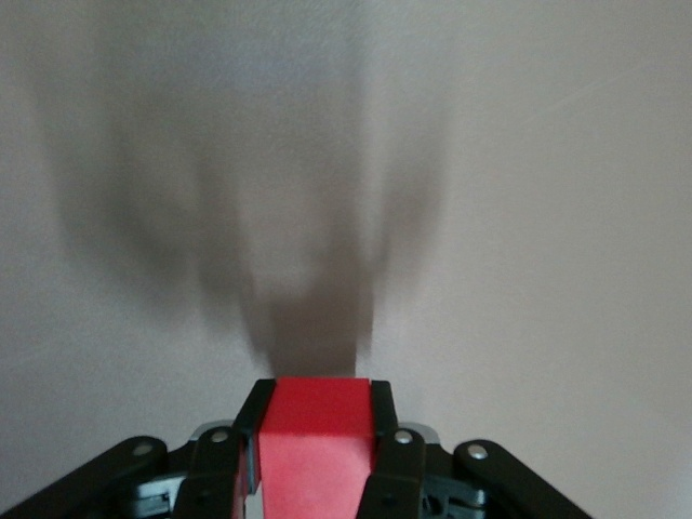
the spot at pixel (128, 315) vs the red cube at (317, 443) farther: spot at pixel (128, 315)
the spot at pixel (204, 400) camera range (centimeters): 18.5
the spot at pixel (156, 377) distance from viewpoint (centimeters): 17.9
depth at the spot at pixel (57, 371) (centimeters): 17.3
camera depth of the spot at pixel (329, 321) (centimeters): 17.9
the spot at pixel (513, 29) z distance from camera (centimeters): 14.7
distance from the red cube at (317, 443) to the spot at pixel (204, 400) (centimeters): 8.2
